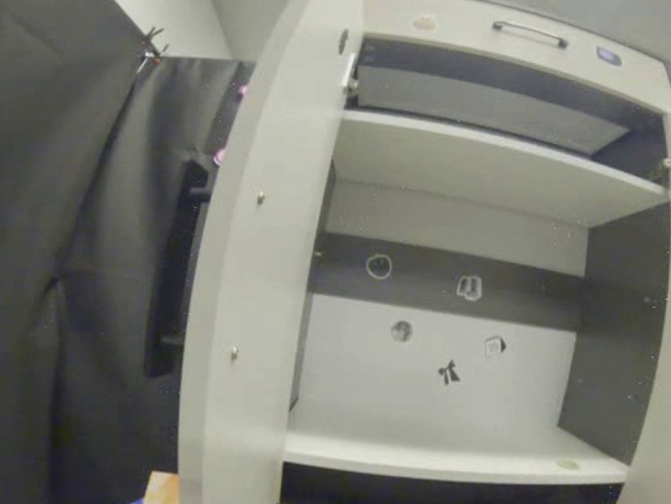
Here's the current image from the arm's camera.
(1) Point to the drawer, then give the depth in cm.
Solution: [526, 33], 60.2 centimeters
